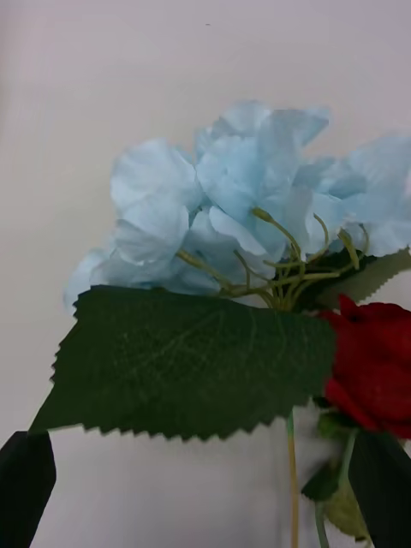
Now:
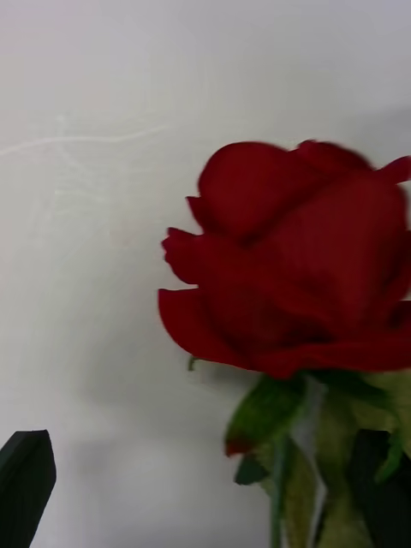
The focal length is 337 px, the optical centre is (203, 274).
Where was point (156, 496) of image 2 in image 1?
[237, 523]
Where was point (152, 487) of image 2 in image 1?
[236, 517]
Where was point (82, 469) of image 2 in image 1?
[195, 498]
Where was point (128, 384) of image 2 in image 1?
[235, 447]
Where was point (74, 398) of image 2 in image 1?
[199, 451]
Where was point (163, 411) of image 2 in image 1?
[253, 468]
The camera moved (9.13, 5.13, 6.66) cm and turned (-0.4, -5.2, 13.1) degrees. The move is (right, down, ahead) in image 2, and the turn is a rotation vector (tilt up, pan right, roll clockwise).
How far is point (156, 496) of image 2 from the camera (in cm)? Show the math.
Match in image 1: (237, 523)
Lens distortion: too large to triangulate
Depth by eye ≈ 13.2 cm
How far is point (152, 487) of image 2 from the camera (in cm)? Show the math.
Match in image 1: (236, 517)
Lens distortion: too large to triangulate
Depth by eye ≈ 13.2 cm
